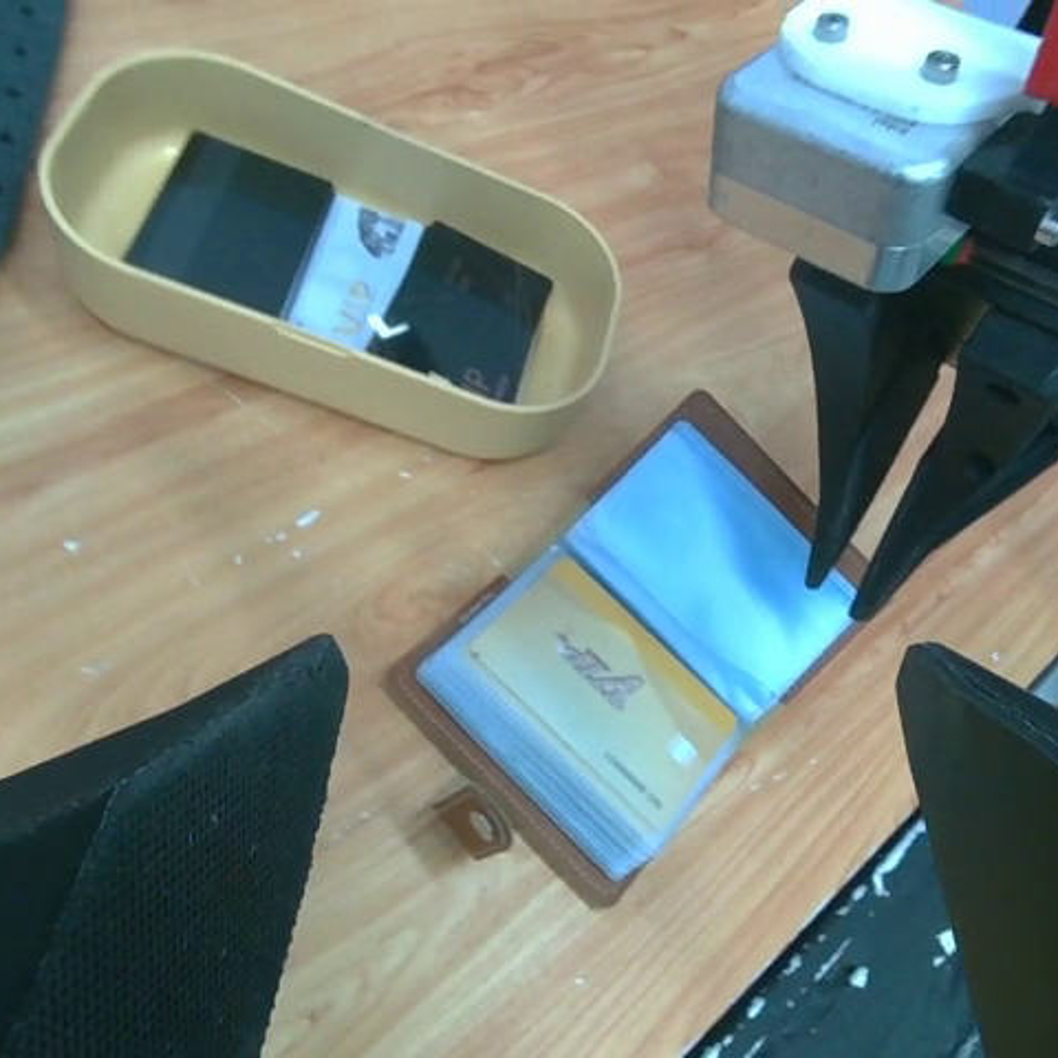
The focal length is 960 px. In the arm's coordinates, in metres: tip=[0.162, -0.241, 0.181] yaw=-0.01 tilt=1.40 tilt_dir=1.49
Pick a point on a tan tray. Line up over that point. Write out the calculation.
Tan tray: at (159, 98)
Spot straight below the gripper: (417, 852)
Offset right in the image: about -0.128 m
Offset up in the image: about 0.240 m
Image right, in the arm's axes = (cos(yaw), sin(yaw)) = (cos(-0.01), sin(-0.01)) = (1.000, -0.010)
Image up, in the arm's axes = (-sin(yaw), cos(yaw)) = (0.010, 1.000)
Move = offset right * image right + offset up * image up = -0.128 * (1.000, -0.010) + 0.240 * (0.010, 1.000) = (-0.126, 0.241) m
Goal = tip + move = (0.162, -0.241) + (-0.126, 0.241) = (0.036, 0.000) m
Distance to move = sqrt((-0.126)^2 + 0.241^2) = 0.272 m
Lined up already (within 0.02 m)? 0.272 >= 0.02, so no
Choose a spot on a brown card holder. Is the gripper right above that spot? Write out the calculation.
Brown card holder: at (490, 810)
Spot straight below the gripper: (417, 852)
Offset right in the image: about 0.021 m
Offset up in the image: about 0.014 m
Image right, in the arm's axes = (cos(yaw), sin(yaw)) = (cos(-0.01), sin(-0.01)) = (1.000, -0.010)
Image up, in the arm's axes = (-sin(yaw), cos(yaw)) = (0.010, 1.000)
Move = offset right * image right + offset up * image up = 0.021 * (1.000, -0.010) + 0.014 * (0.010, 1.000) = (0.021, 0.014) m
Goal = tip + move = (0.162, -0.241) + (0.021, 0.014) = (0.183, -0.227) m
Distance to move = sqrt(0.021^2 + 0.014^2) = 0.025 m
Lined up (within 0.02 m)? 0.025 >= 0.02, so no
